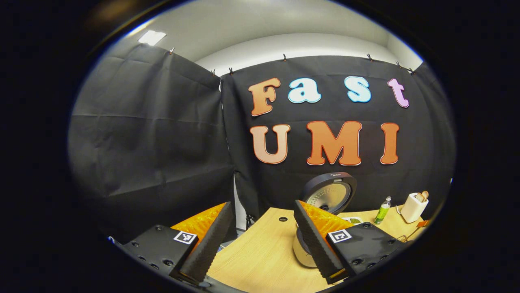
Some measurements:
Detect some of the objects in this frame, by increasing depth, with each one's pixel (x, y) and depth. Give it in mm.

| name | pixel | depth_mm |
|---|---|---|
| light blue letter | [358, 91] | 610 |
| orange letter | [347, 139] | 682 |
| light blue letter | [304, 89] | 800 |
| orange letter | [264, 90] | 950 |
| orange letter | [258, 132] | 1006 |

